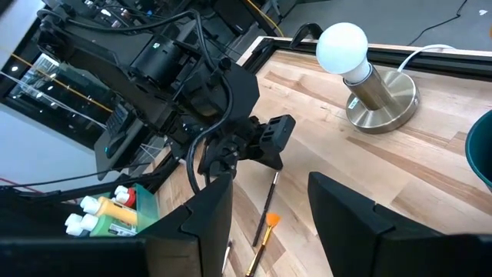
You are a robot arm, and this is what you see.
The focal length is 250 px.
lateral correction for the dark cup @ x=479, y=138: right
forward distance from the jaw tips along the tool axis to the dark cup @ x=479, y=138: 7.1 cm
end effector approach distance the orange-tipped brush @ x=272, y=216: 22.7 cm
